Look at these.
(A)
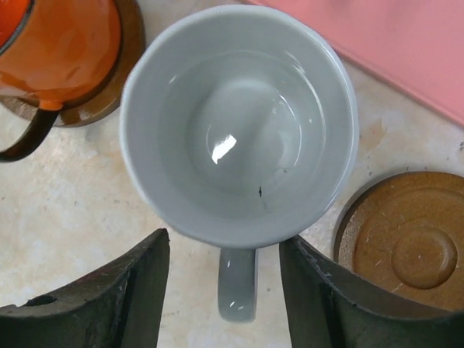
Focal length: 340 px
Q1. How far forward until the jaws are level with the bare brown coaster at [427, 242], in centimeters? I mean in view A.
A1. 2.9 centimetres.

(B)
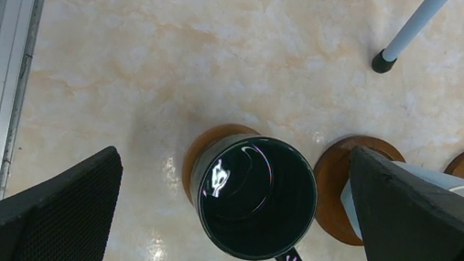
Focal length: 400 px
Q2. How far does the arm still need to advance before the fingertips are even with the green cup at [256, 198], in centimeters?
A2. 8.8 centimetres.

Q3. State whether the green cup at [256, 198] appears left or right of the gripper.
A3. Right.

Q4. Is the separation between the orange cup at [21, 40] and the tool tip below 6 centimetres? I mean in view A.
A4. No.

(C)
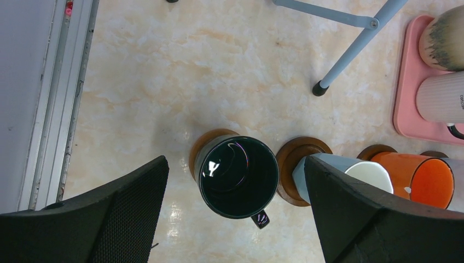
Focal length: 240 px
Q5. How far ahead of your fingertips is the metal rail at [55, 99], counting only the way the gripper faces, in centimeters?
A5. 14.7 centimetres.

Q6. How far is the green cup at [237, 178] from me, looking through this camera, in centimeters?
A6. 33.0 centimetres.

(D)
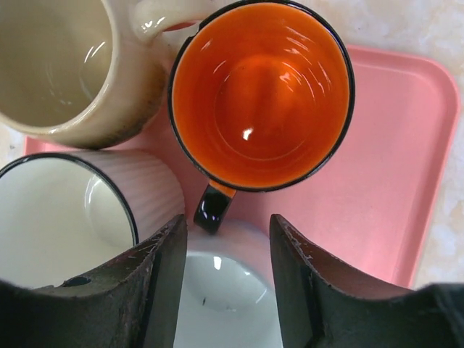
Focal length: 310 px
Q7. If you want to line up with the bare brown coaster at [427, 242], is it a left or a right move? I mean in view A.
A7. Right.

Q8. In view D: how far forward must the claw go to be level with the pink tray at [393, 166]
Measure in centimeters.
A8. 6.9 centimetres.

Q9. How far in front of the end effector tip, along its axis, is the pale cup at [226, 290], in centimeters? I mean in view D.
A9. 1.0 centimetres.

